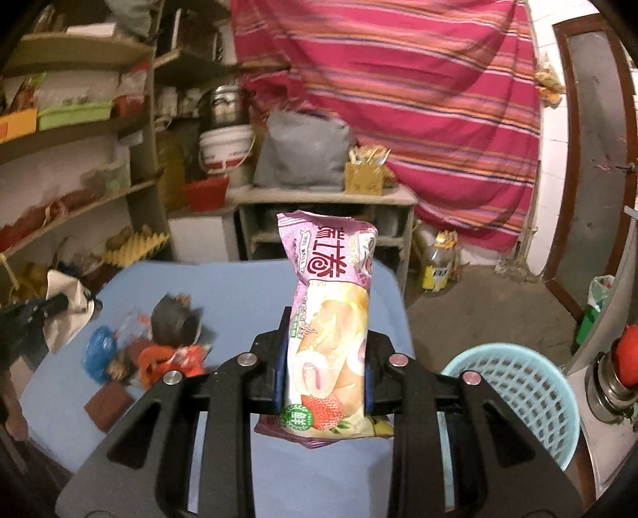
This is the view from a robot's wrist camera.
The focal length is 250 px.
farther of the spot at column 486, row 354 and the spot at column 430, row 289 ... spot at column 430, row 289
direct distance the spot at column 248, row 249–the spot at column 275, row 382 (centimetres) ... 110
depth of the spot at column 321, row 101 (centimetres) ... 114
